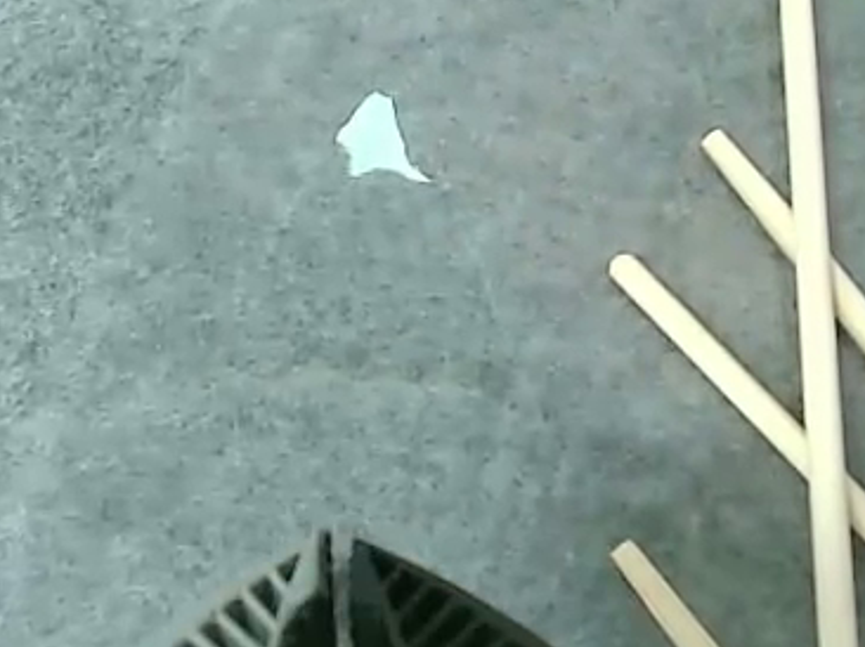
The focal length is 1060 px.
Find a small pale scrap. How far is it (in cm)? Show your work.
Location: (367, 138)
Endpoints: (348, 162), (401, 136)
Apparent size = sqrt((401 - 348)^2 + (162 - 136)^2) = 59 px
Actual size: about 1.1 cm
Depth = focal length * actual size / apparent size = 1060 * 1.1 / 59 = 19.8 cm
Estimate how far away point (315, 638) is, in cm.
11.9
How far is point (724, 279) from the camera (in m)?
0.18
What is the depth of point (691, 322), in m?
0.17
